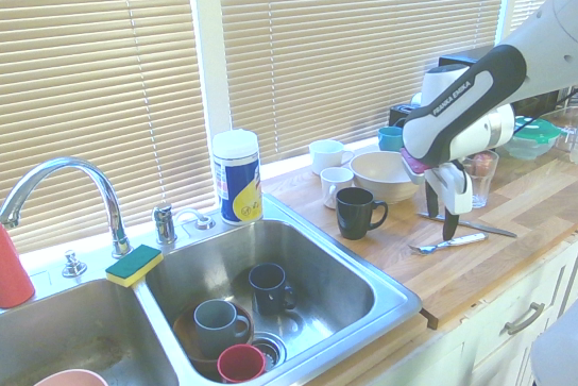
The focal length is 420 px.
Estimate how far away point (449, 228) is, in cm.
83.0
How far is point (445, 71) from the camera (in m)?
0.71
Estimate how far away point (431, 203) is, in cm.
91.4
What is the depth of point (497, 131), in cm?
64.9
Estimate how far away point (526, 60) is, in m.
0.48
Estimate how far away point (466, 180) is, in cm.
72.3
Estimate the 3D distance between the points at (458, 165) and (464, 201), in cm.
6.6
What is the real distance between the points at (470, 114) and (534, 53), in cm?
10.5
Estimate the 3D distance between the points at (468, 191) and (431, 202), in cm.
17.6
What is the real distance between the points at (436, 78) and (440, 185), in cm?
21.2
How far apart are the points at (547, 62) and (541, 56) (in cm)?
0.9
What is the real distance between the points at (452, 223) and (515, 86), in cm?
39.6
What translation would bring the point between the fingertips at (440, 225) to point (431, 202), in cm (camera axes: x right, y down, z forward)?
-1.0, -4.8, 2.0
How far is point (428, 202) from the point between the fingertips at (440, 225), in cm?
5.5
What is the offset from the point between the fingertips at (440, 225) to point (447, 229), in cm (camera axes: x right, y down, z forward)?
-1.2, -0.3, -6.1
